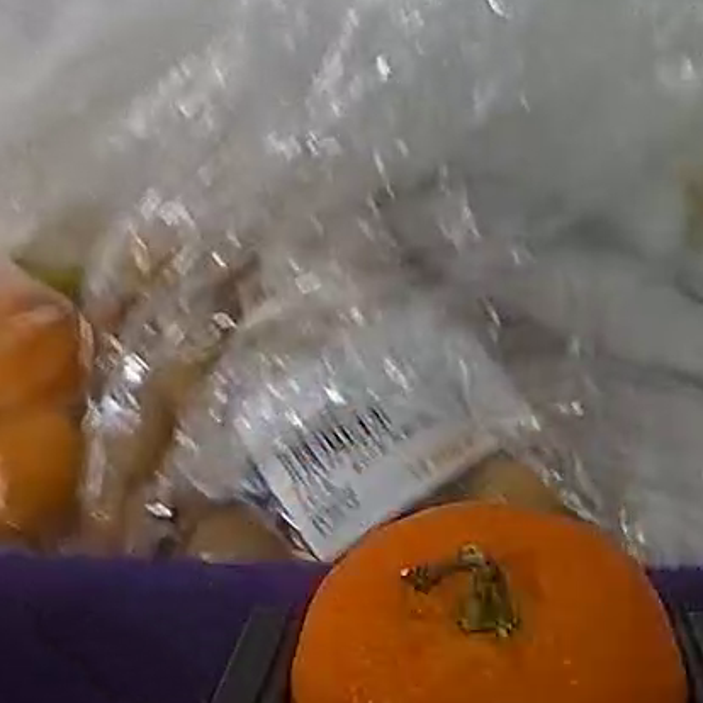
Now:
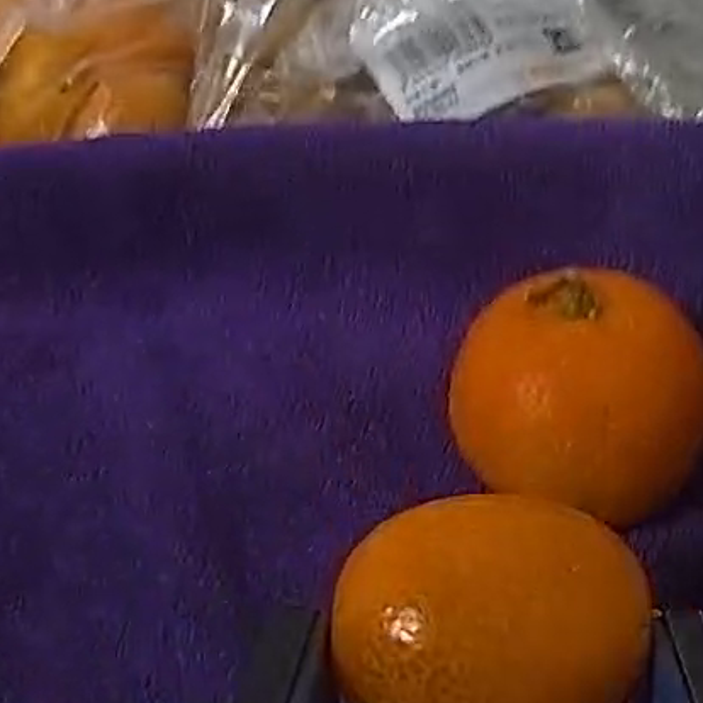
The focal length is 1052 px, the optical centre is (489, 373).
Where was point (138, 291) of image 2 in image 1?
out of view
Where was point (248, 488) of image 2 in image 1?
out of view
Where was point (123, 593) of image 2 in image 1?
out of view
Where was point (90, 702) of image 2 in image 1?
out of view
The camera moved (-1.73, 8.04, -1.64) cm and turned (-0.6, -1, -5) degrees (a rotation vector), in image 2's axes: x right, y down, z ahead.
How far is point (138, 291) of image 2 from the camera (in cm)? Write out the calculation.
Match in image 1: out of view, so can't triangulate
Depth by eye ≈ 22.4 cm
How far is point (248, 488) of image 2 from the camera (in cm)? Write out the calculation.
Match in image 1: out of view, so can't triangulate
Depth by eye ≈ 18.7 cm
